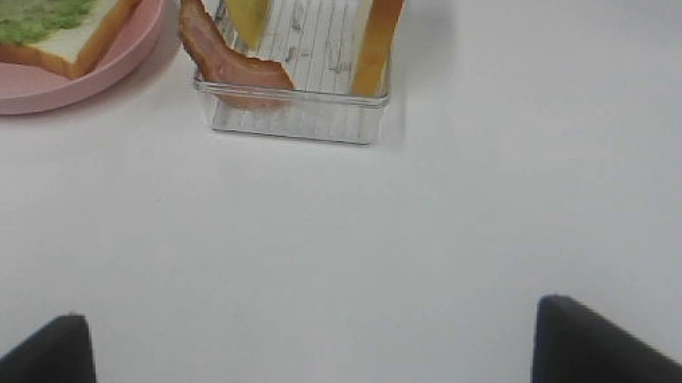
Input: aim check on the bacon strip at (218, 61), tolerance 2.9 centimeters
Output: Nope.
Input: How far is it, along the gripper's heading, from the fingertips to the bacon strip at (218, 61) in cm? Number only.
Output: 36.6
